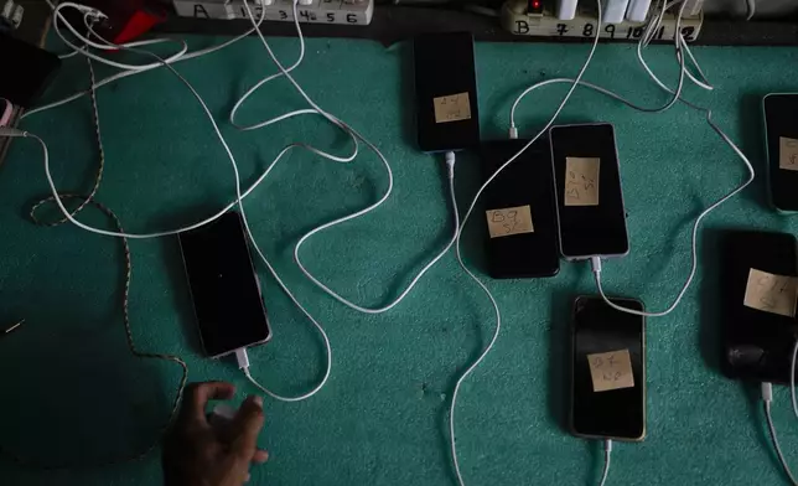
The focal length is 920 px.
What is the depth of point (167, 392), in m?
0.990
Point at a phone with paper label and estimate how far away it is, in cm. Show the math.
Position in the image: (607, 370)
Opposite edges: (600, 298), (610, 438)
Size in pixels = √((610 - 600)² + (438 - 298)²) = 140 px
Real size ≈ 14.6 cm
Depth = focal length · real size / size in pixels = 920 · 14.6 / 140 = 95.9 cm
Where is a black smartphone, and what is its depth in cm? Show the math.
Position in the image: (757, 305)
Opposite edges: (757, 232), (757, 381)
Size in pixels = 381 - 232 = 149 px
Real size ≈ 15.5 cm
Depth = focal length · real size / size in pixels = 920 · 15.5 / 149 = 95.7 cm
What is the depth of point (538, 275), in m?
0.986
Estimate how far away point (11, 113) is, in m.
1.055
